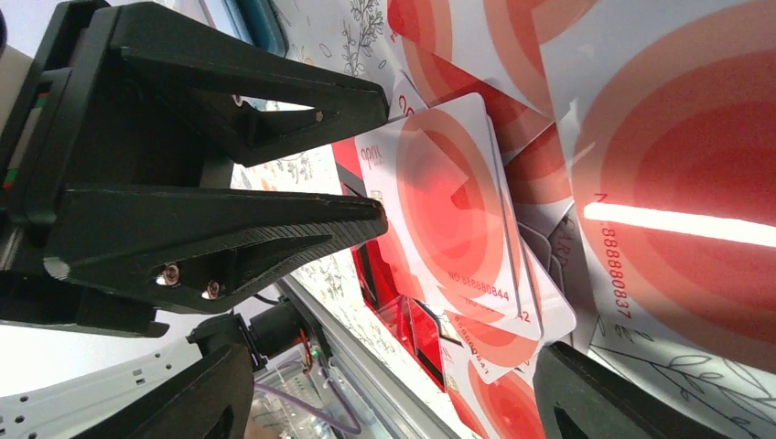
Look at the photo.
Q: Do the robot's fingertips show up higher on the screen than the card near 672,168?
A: No.
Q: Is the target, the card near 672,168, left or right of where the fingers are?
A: Right.
